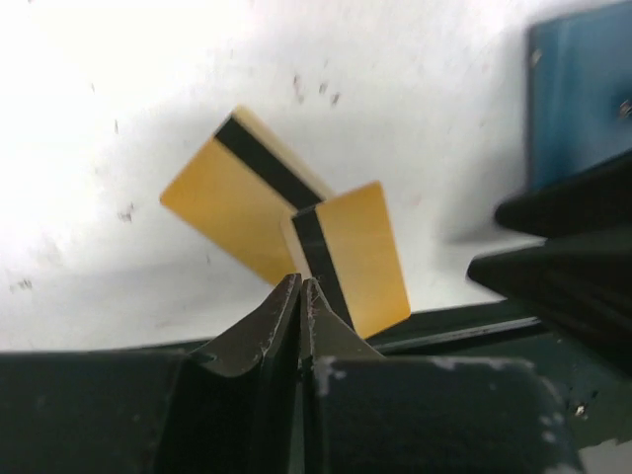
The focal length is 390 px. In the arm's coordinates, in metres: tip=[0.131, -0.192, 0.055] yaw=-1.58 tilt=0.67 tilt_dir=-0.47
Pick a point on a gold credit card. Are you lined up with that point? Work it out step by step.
Gold credit card: pixel (244, 183)
Where the gripper would land if lowered straight down: (276, 252)
Gap right in the image ≈ -0.014 m
Gap up in the image ≈ 0.034 m
Image right, in the arm's axes = (cos(yaw), sin(yaw)) = (cos(-1.58), sin(-1.58)) = (-0.009, -1.000)
Image up, in the arm's axes = (-sin(yaw), cos(yaw)) = (1.000, -0.009)
Move = gap right · image right + gap up · image up = -0.014 · (-0.009, -1.000) + 0.034 · (1.000, -0.009) = (0.034, 0.014) m
Goal = tip + move = (0.131, -0.192) + (0.034, 0.014) = (0.165, -0.178) m
Length of the move = √(0.034² + 0.014²) = 0.037 m
Lined up (within 0.02 m)? 0.037 ≥ 0.02, so no
